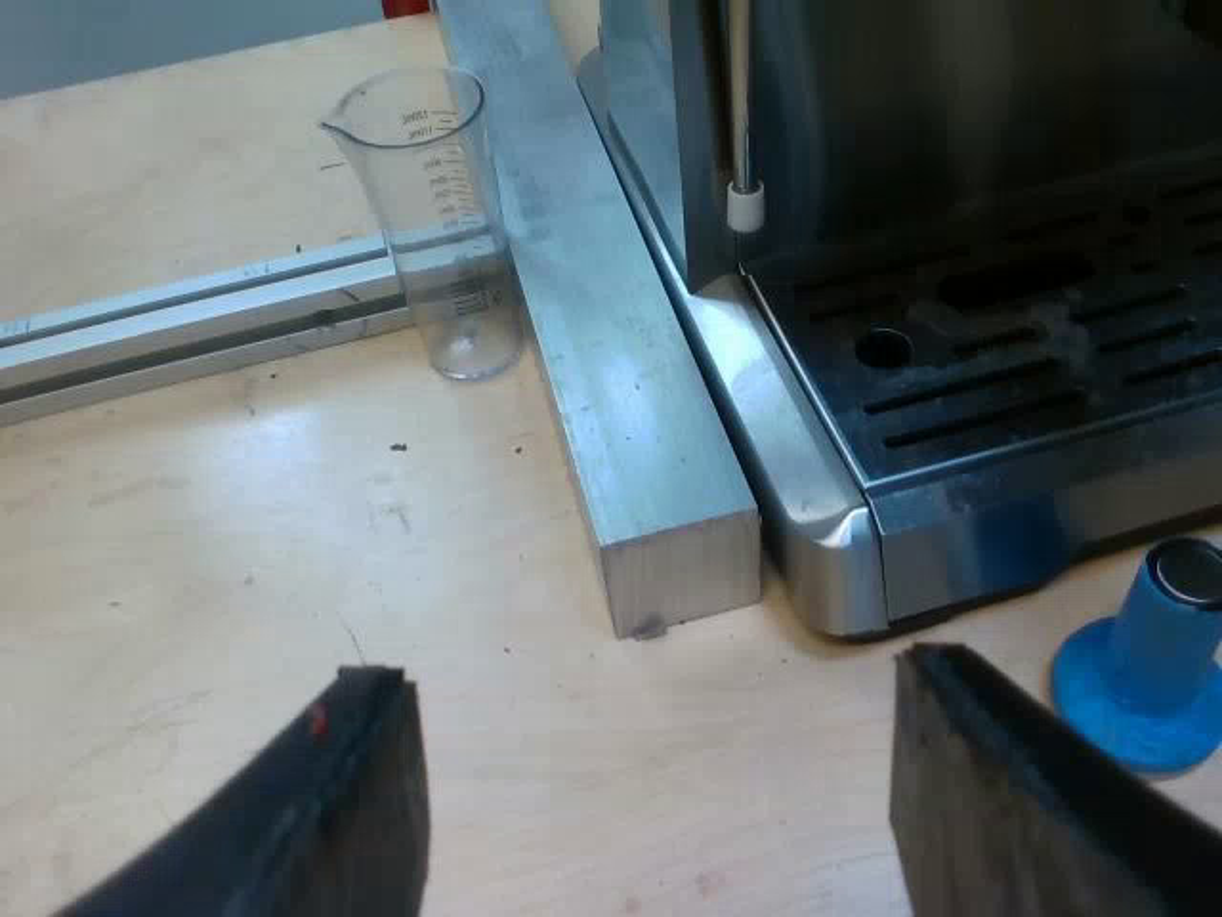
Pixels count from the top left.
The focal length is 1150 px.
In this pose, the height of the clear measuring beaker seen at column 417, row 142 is 11.4cm.
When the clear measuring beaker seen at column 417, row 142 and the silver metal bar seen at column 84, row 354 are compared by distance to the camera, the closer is the clear measuring beaker.
